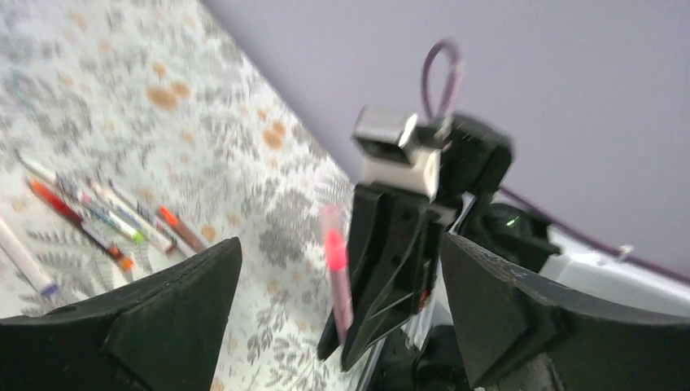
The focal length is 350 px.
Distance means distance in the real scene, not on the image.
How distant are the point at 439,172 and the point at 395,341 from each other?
34.2cm

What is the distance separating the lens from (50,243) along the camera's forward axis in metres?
0.31

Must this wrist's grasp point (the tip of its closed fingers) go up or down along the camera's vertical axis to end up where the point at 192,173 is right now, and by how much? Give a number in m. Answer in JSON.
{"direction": "up", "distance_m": 0.052}

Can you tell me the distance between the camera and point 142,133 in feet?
1.42

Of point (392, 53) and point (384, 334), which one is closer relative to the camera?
point (384, 334)

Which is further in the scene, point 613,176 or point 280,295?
point 613,176

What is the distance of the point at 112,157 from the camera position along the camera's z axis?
0.39 metres

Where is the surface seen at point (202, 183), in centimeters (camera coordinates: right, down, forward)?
(-19.0, -2.0, 45.8)

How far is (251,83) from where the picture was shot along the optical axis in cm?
64.9

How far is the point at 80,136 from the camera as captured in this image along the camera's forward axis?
378mm

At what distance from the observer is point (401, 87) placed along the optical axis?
632mm

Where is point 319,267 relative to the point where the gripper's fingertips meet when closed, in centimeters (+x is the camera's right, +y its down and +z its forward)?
(-3.9, 8.4, 38.0)

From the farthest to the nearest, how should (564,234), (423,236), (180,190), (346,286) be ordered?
(180,190)
(564,234)
(423,236)
(346,286)

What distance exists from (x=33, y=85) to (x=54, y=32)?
0.318ft

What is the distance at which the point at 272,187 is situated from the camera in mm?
547

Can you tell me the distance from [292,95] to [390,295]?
54.6cm

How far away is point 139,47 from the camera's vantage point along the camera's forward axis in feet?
1.65

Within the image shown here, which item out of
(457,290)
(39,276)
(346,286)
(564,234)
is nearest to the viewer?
(457,290)

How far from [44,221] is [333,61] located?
1.655 feet

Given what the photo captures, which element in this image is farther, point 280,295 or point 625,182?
point 625,182

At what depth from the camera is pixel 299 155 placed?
2.087ft

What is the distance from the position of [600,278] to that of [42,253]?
1.591ft

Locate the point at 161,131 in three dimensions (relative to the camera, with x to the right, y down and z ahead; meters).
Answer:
(-0.243, -0.088, 0.455)

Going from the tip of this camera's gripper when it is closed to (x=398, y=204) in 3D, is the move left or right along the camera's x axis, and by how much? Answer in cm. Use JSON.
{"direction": "right", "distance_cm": 3.9}

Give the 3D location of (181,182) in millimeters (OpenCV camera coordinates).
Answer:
(-207, -22, 438)

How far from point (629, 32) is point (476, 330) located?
0.58 metres

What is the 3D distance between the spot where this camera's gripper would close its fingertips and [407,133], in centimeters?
10.7
